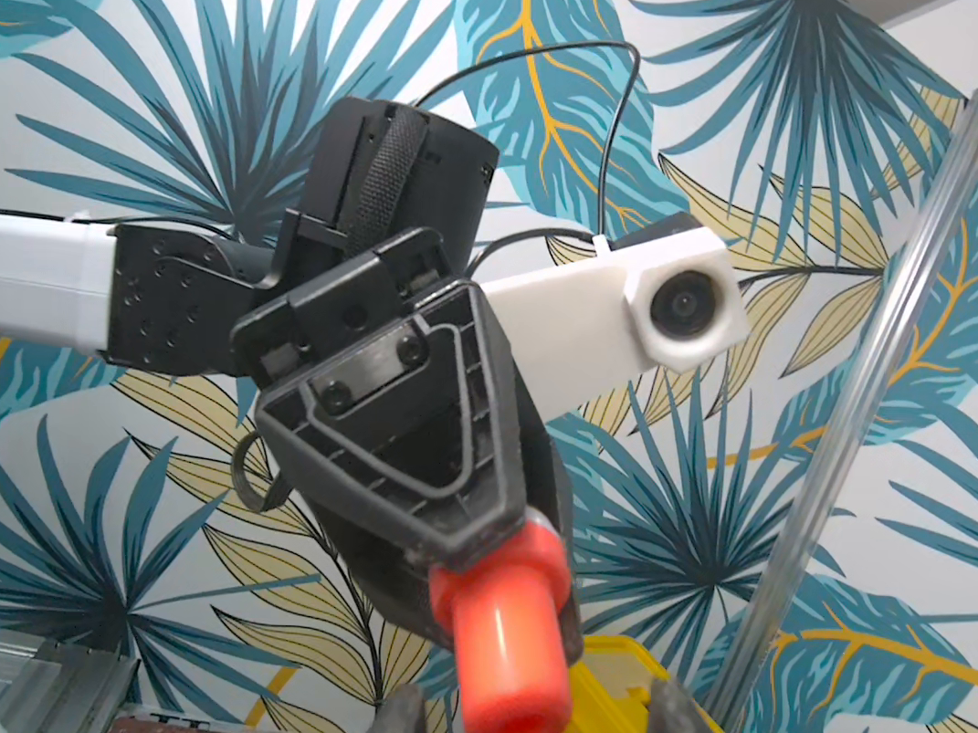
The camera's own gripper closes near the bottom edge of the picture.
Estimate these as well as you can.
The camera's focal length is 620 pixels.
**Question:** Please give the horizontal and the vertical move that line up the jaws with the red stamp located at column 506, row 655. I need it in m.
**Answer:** Left 0.005 m, up 0.005 m.

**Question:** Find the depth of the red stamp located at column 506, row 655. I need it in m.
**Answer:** 0.098 m.

